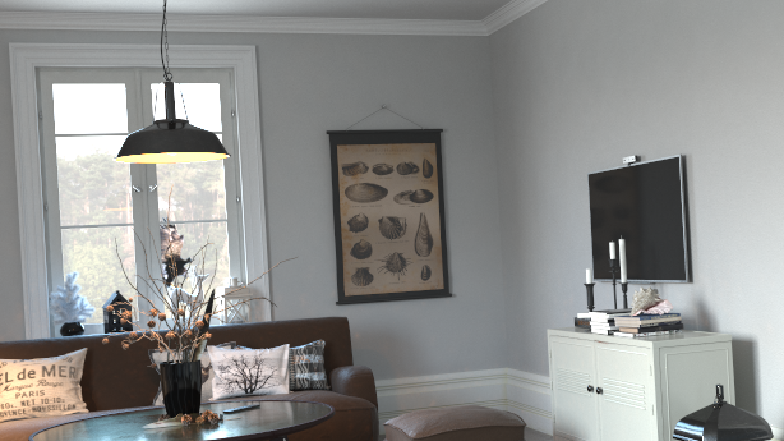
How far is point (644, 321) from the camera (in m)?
5.071
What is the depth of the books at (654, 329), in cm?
509.2
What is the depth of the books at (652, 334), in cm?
509.3
